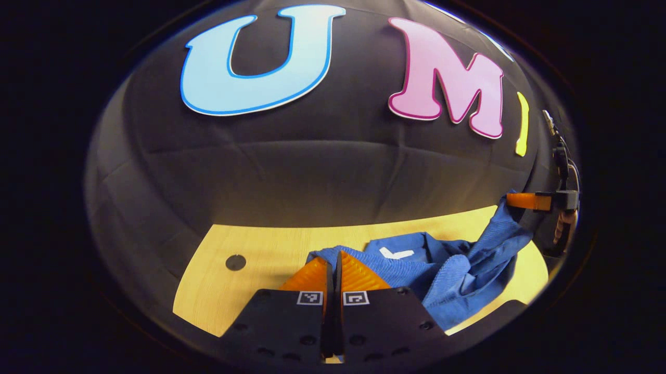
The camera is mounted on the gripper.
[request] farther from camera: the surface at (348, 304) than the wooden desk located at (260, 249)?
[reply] no
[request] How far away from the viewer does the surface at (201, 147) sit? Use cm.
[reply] 26.0 centimetres
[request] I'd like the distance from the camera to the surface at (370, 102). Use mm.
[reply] 249 millimetres
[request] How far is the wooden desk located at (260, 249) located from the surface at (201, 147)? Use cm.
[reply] 30.2 centimetres
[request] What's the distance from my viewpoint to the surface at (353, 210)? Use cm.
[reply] 40.5 centimetres
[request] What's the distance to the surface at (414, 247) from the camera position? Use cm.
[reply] 35.3 centimetres
